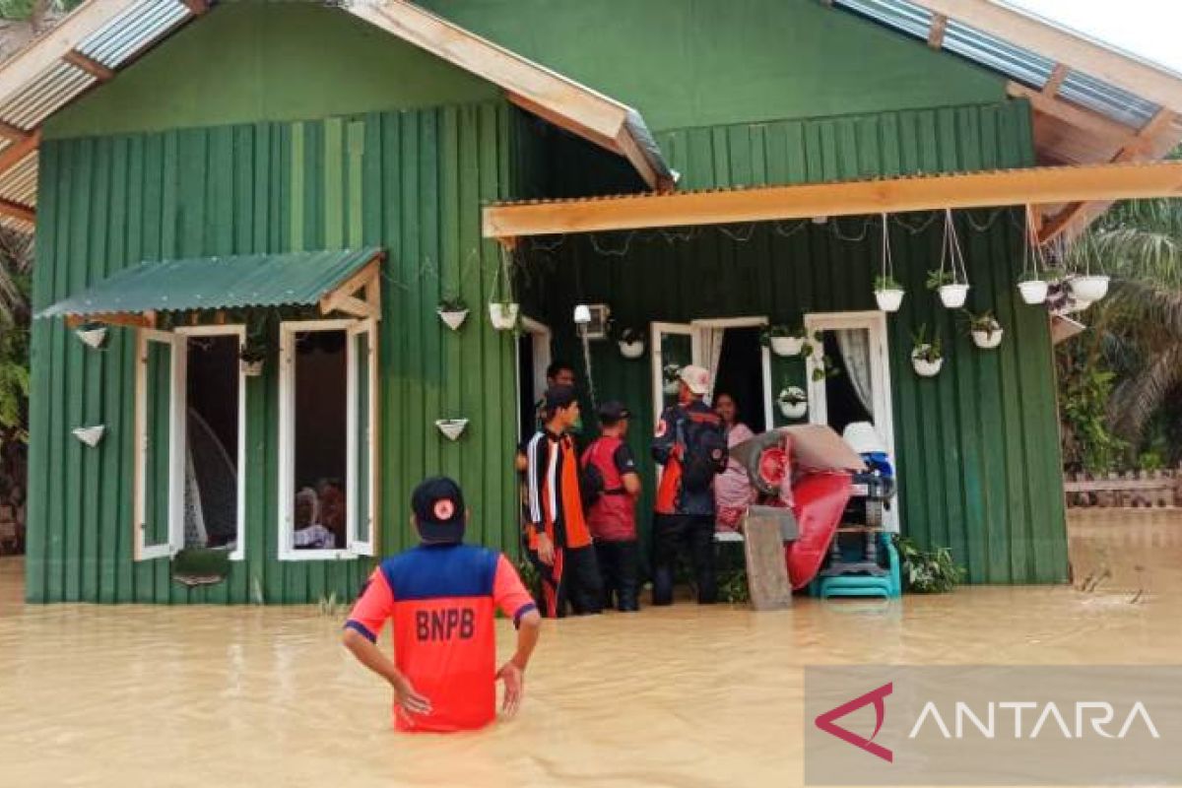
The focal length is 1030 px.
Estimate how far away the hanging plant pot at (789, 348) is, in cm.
829.7
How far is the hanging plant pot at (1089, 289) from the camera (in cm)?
750.0
